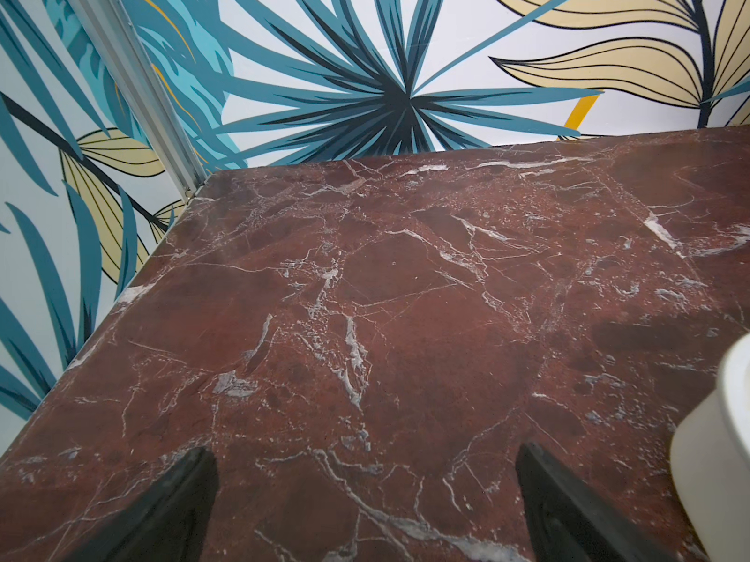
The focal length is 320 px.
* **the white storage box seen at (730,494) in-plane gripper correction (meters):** right by 0.130 / down by 0.027
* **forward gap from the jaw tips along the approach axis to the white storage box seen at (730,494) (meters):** 0.005
